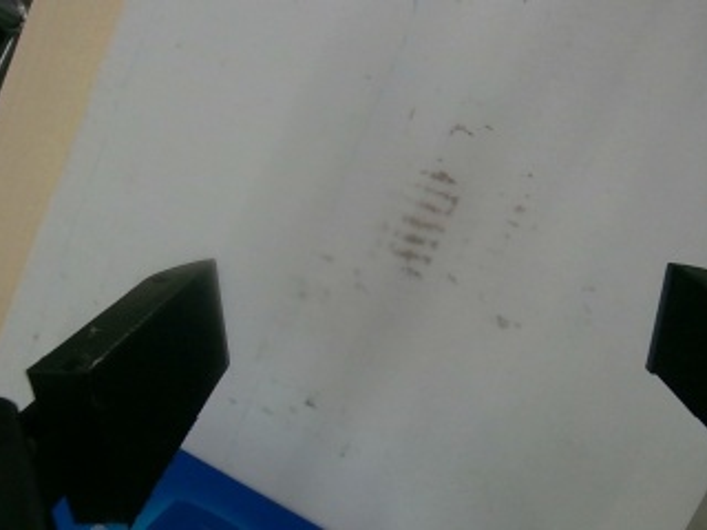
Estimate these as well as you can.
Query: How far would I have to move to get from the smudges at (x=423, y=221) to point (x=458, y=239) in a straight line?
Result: approx. 3 centimetres
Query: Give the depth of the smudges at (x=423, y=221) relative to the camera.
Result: approx. 32 centimetres
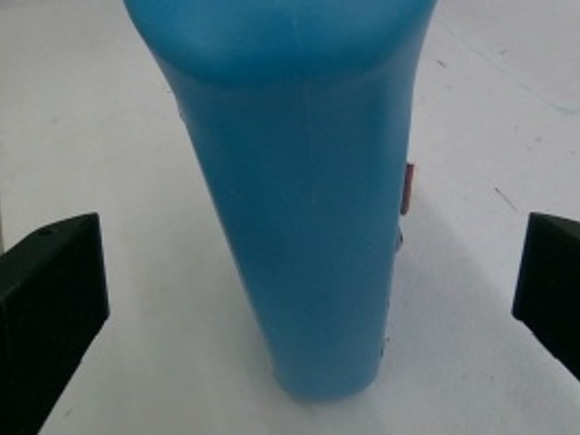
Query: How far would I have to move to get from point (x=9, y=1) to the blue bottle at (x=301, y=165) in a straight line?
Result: approx. 46 centimetres
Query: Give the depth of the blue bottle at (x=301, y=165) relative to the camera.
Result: approx. 8 centimetres
